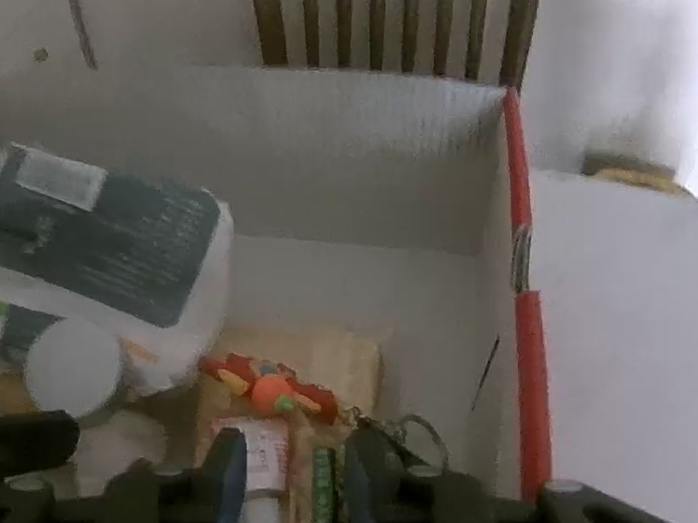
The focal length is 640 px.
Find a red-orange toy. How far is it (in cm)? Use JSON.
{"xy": [270, 388], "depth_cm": 23.3}
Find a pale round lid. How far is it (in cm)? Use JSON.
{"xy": [71, 373], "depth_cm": 22.2}
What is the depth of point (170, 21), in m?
1.051
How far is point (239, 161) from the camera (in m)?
0.318
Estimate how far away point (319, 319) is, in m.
0.321
